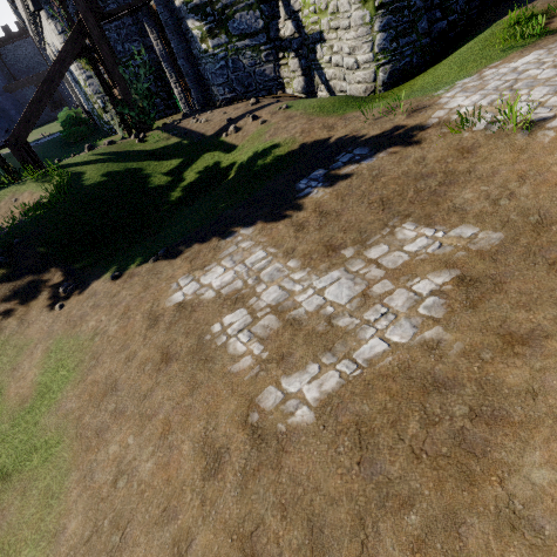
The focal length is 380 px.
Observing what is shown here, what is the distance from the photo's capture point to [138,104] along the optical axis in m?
14.8

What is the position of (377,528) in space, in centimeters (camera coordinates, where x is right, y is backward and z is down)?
(67, -259, 172)

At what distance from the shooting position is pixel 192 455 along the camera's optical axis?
3.61 metres

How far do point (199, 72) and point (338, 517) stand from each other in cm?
1786

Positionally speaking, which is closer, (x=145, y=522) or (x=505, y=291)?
(x=145, y=522)

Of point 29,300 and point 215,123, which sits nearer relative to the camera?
point 29,300

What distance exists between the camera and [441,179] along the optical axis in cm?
583

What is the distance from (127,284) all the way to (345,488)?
538 centimetres

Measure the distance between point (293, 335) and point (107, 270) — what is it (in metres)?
5.14

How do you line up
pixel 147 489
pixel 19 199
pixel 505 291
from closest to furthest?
1. pixel 147 489
2. pixel 505 291
3. pixel 19 199

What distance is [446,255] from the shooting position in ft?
15.1

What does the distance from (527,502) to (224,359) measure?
10.1ft

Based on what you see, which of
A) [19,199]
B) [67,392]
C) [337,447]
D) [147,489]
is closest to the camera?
[337,447]

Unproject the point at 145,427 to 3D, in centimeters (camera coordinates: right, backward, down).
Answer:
(-147, -414, 165)

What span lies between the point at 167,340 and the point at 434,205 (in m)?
4.27

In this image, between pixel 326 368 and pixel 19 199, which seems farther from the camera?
pixel 19 199

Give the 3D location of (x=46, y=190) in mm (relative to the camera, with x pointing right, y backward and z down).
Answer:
(-7070, -11329, -2673)

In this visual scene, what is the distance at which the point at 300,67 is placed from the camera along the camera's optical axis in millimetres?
13547

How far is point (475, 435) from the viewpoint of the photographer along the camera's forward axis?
2.75 m

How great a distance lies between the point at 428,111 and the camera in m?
7.31

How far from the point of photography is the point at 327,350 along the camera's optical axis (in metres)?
4.04

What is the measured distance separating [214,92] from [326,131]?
31.4 feet

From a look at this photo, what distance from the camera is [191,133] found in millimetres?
12725
